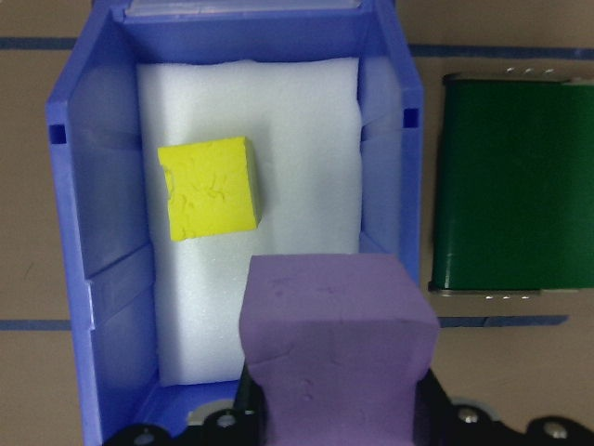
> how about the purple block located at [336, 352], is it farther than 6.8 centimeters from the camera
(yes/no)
yes
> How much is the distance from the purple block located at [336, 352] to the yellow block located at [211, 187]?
18.6 centimeters
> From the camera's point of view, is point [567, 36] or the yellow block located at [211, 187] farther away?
point [567, 36]
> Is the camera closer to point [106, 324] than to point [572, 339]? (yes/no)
yes
